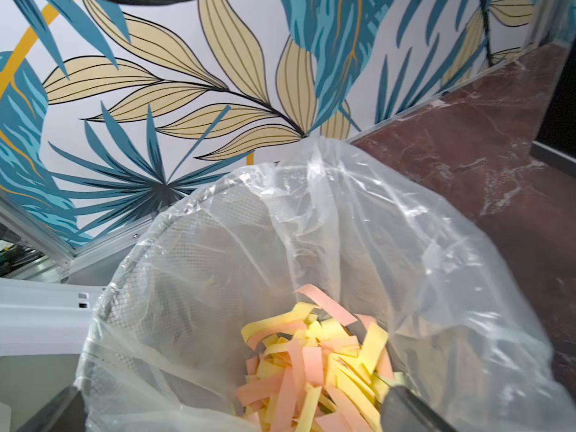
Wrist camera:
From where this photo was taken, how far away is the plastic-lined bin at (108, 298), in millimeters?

199 millimeters

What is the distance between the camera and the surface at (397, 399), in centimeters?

9.5 centimeters

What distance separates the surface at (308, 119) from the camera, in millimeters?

627 millimeters

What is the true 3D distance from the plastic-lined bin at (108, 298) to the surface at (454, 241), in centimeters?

21.4 centimeters

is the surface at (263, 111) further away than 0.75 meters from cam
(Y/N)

N

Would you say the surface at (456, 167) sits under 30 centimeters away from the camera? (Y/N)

N

